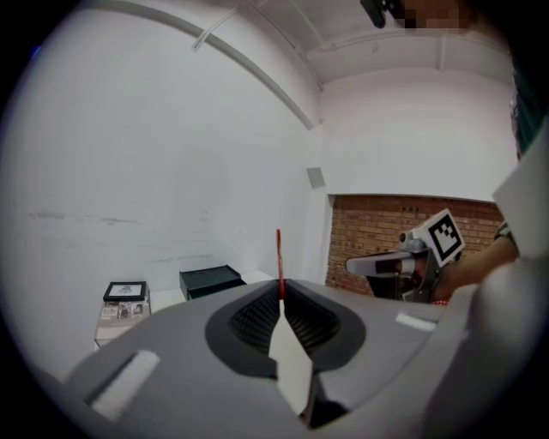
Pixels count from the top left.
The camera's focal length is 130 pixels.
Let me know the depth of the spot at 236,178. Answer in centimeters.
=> 64.2cm.
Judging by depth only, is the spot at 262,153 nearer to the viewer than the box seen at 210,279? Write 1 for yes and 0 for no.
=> 0
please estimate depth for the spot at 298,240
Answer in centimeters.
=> 115.1cm.
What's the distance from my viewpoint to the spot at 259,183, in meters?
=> 0.766m.
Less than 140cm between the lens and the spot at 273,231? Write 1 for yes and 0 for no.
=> 1
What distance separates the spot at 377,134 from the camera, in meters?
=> 0.901m.
